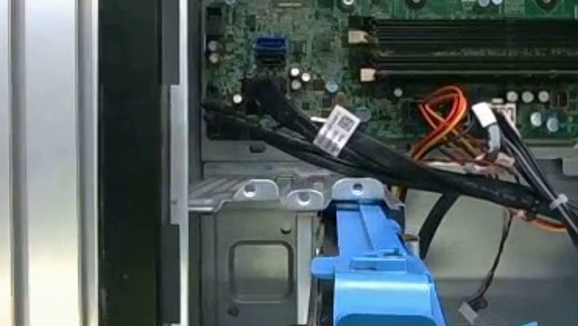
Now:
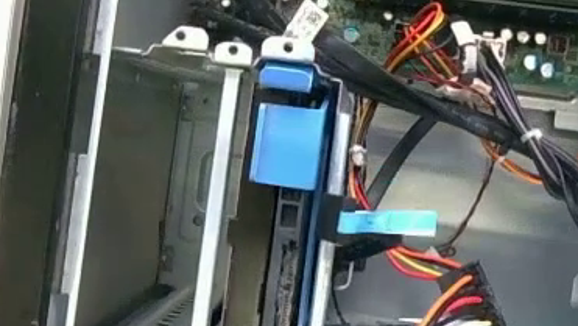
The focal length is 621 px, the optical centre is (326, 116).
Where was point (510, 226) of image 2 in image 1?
[530, 270]
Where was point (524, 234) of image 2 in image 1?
[546, 276]
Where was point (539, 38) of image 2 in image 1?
[542, 96]
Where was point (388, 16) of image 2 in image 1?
[398, 92]
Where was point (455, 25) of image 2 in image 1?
[476, 108]
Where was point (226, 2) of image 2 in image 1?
[238, 98]
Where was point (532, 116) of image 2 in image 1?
[540, 165]
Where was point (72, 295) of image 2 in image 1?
out of view
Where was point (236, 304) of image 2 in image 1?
out of view
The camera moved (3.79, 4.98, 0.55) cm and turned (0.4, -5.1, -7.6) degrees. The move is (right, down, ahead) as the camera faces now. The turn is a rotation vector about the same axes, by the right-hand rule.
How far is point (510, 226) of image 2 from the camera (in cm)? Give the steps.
Match in image 1: (530, 270)
Lens distortion: small
With the camera's turn undone = (530, 270) rotated by (-0.4, 5.1, 7.6) degrees = (570, 310)
Shift in y = 310 − 226 = 84 px
Pixels from centre = 310 − 116 = 194 px
Depth = (focal length × move down − pixels from centre × move ahead) / shift = (621 × 4.98 − 194 × 0.55) / 84 = (3092.58 − 106.7) / 84 = 2985.88 / 84 = 35.5 cm
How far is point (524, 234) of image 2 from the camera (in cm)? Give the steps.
Match in image 1: (546, 276)
Lens distortion: small
With the camera's turn undone = (546, 276) rotated by (-0.4, 5.1, 7.6) degrees = (586, 319)
Shift in y = 319 − 234 = 85 px
Pixels from centre = 319 − 116 = 203 px
Depth = (focal length × move down − pixels from centre × move ahead) / shift = (621 × 4.98 − 203 × 0.55) / 85 = (3092.58 − 111.65) / 85 = 2980.93 / 85 = 35.1 cm
